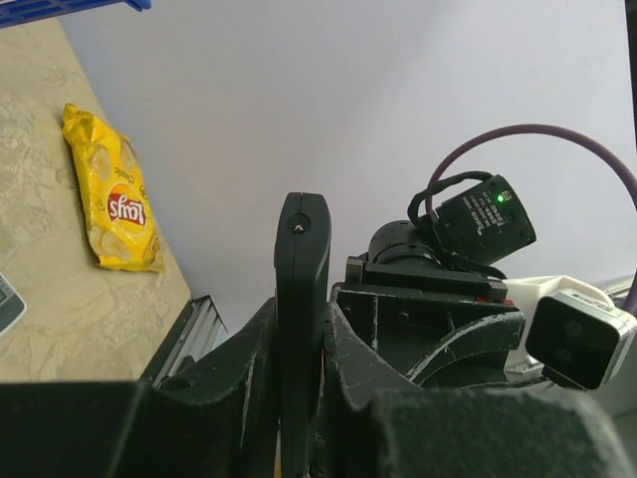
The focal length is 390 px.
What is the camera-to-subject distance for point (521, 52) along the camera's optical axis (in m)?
0.698

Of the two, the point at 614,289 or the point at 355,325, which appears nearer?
the point at 355,325

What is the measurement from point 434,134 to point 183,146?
18.59 inches

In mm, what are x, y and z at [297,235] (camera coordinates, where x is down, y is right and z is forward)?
(-2, -7, 94)

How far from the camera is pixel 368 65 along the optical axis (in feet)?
2.281

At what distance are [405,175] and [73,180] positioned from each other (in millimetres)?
553

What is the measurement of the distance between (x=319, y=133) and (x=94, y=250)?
42.7cm

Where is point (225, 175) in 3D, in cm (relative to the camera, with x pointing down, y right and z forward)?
(-12.6, -18.9, 73.7)

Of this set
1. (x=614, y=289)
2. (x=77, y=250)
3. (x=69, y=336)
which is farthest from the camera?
(x=614, y=289)

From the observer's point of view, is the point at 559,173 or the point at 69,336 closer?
the point at 69,336

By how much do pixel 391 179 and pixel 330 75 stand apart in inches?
8.81

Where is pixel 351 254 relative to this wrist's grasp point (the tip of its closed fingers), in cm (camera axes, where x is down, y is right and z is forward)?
(0.1, 6.4, 65.4)

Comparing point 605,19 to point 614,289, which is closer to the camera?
point 605,19

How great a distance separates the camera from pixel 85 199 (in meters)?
0.502

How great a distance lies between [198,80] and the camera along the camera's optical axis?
2.254ft

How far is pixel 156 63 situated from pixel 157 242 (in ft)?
1.044

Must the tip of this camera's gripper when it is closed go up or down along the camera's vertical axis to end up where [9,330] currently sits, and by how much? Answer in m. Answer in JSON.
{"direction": "down", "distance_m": 0.051}

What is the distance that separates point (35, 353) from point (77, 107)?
343 mm

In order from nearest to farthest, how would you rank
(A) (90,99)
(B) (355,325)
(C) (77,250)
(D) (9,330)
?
1. (B) (355,325)
2. (D) (9,330)
3. (C) (77,250)
4. (A) (90,99)

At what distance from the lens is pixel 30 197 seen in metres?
0.424

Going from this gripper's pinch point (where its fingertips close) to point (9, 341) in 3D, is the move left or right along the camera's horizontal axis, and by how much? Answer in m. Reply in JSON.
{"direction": "left", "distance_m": 0.274}

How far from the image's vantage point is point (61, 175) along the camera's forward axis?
1.603ft

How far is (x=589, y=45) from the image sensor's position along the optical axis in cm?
70.1

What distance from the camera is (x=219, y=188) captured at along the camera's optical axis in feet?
2.440

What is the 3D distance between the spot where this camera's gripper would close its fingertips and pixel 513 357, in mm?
154

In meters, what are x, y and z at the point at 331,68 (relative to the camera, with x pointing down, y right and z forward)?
(-0.312, 0.013, 0.694)

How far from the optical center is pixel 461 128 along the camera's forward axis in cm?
73.5
